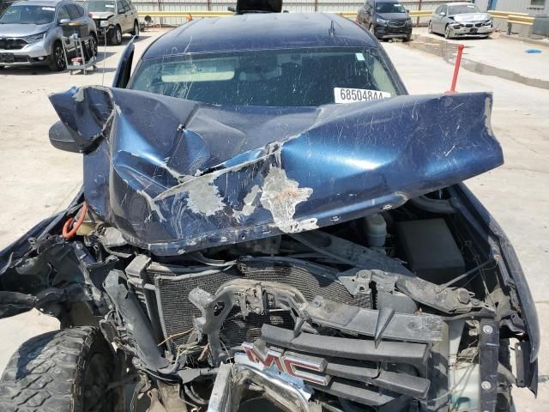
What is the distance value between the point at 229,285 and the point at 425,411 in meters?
0.86

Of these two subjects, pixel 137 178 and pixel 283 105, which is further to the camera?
pixel 283 105

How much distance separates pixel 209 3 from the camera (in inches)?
980

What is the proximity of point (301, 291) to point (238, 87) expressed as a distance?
4.97ft

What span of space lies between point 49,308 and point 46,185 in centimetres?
368

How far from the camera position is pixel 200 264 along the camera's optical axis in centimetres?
190

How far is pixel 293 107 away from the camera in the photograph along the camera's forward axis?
241 cm

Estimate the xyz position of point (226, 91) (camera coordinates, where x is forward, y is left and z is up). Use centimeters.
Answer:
(283, 28, 68)

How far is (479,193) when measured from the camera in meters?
5.18

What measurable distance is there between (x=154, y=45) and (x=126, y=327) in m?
2.09

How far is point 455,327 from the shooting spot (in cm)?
176

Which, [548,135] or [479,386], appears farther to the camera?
[548,135]

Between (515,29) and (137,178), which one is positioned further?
(515,29)

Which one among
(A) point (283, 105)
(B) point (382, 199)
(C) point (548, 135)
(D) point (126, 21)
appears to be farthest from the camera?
(D) point (126, 21)

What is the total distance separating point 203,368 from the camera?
205 centimetres

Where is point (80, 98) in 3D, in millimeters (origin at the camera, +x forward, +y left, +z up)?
(2160, 884, 490)

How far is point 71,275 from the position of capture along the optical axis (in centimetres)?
229

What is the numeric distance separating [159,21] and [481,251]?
25243mm

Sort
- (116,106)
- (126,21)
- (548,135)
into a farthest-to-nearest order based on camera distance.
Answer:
(126,21) → (548,135) → (116,106)

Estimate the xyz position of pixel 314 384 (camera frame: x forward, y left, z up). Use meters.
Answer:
(1.72, -0.14, -0.65)

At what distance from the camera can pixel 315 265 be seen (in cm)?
178

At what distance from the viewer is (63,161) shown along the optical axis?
6316 millimetres

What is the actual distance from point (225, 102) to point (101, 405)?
5.64ft
